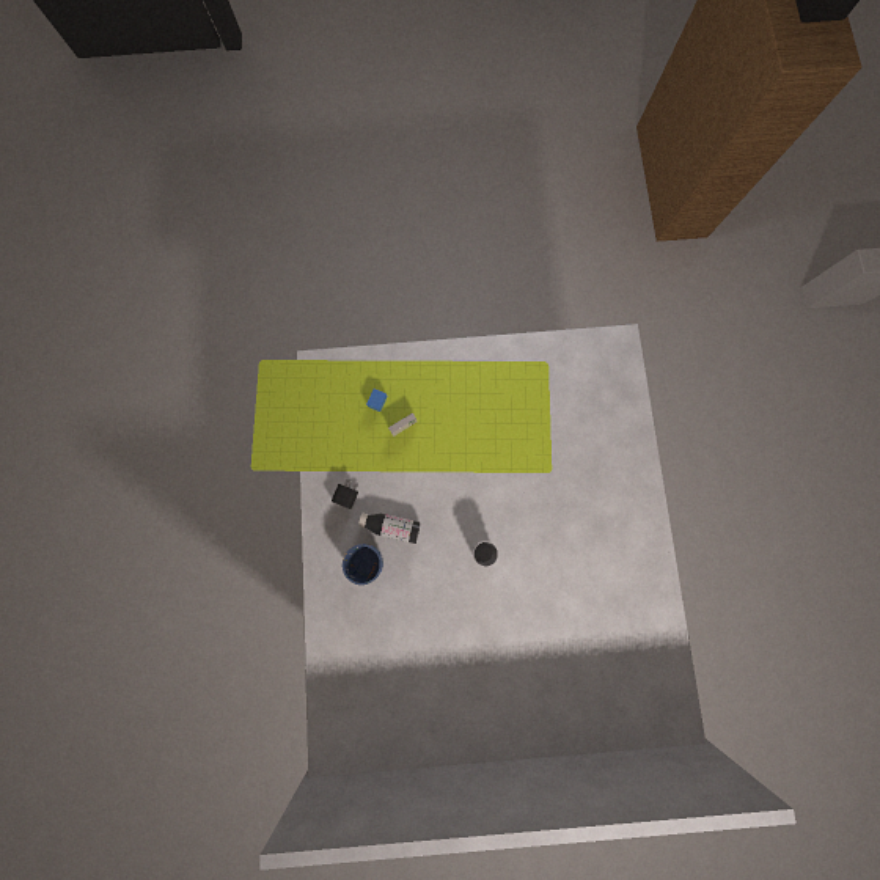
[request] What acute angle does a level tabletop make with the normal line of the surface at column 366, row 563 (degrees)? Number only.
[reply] 90
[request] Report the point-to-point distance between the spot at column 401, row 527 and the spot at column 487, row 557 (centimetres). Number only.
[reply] 20
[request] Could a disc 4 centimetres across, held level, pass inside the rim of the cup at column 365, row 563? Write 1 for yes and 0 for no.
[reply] 1
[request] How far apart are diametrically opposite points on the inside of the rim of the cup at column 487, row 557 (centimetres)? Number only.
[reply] 5
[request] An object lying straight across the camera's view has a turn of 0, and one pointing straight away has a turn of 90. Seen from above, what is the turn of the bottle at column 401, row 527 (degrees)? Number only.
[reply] 13
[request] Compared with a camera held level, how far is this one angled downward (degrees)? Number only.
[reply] 80
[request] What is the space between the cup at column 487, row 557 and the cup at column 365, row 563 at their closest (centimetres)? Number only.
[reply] 18
